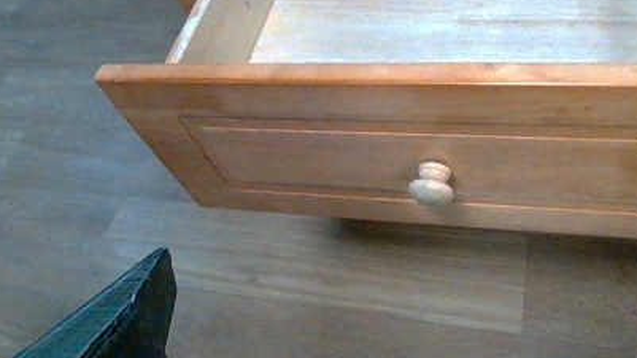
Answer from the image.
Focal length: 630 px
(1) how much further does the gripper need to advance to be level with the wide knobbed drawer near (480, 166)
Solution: Around 21.6 cm to go.
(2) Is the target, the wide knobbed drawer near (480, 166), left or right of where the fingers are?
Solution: The wide knobbed drawer near (480, 166)? right.
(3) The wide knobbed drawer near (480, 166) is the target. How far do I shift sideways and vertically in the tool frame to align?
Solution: It's 5.3 cm right and 12.6 cm down.
